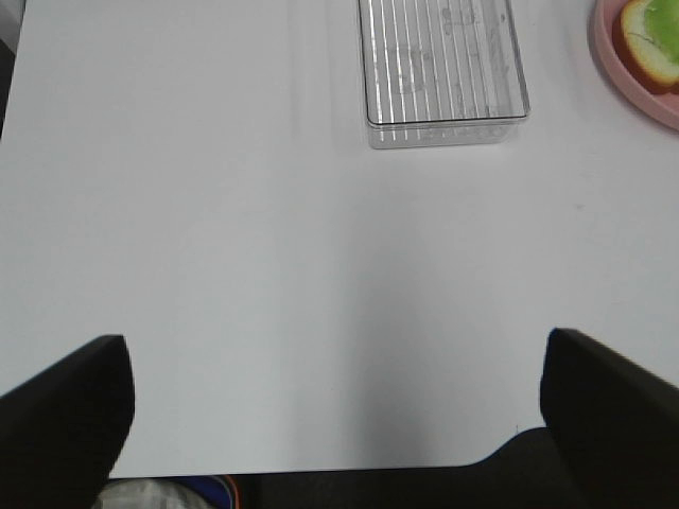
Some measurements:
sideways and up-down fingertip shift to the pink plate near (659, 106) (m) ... 0.276 right, 0.013 up
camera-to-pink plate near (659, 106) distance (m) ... 0.444
